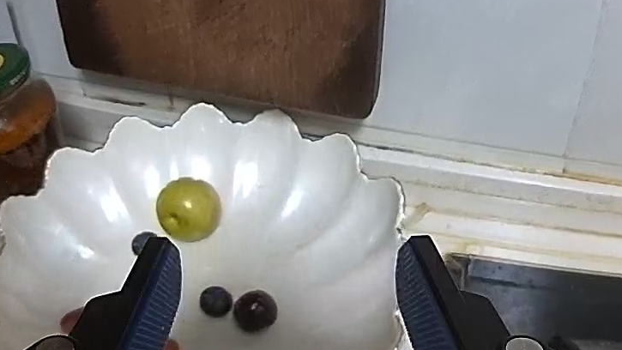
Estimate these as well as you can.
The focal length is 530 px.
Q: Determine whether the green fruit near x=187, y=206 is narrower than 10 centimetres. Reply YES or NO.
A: YES
